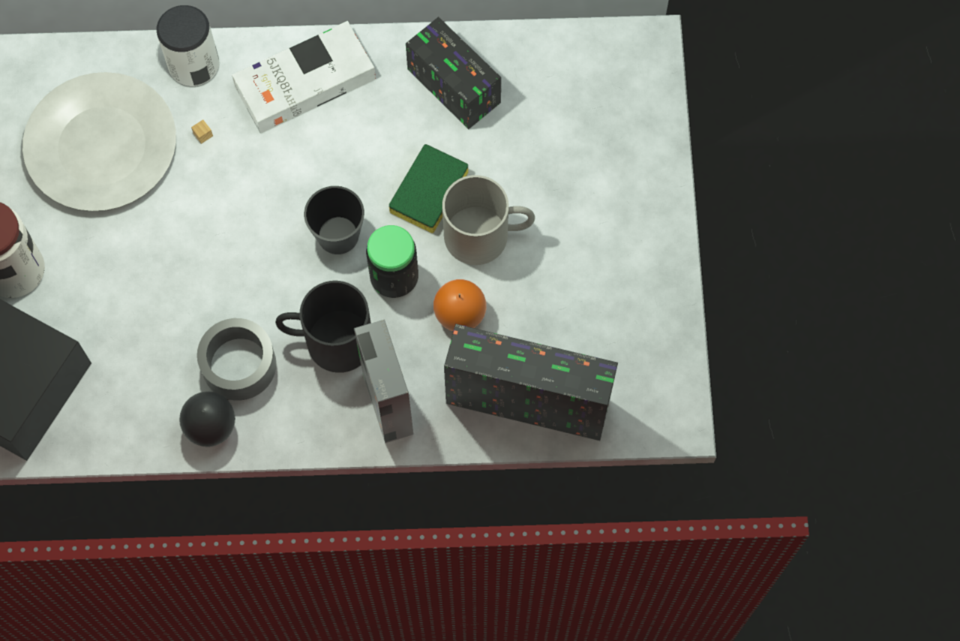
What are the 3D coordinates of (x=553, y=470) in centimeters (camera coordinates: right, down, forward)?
(13.6, 27.5, 332.9)

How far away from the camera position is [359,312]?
245.6cm

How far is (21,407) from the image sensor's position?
234.1cm

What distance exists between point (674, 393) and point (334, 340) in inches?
18.37

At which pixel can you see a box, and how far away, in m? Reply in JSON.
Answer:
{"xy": [453, 73], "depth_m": 2.521}

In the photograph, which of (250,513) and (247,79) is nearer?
(247,79)

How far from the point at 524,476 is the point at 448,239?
3.125 ft

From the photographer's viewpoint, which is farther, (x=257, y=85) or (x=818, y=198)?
(x=818, y=198)

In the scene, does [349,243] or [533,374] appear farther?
[349,243]

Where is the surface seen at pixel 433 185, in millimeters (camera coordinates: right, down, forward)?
(-64, -189, 2520)

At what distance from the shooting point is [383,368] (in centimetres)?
226.2

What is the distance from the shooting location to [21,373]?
2357 mm

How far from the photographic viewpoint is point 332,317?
2.48 meters

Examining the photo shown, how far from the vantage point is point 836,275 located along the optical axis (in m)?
3.46

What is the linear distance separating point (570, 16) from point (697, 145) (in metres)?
0.73

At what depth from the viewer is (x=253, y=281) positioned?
249.8cm

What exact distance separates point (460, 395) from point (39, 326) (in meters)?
0.56

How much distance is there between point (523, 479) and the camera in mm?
3322
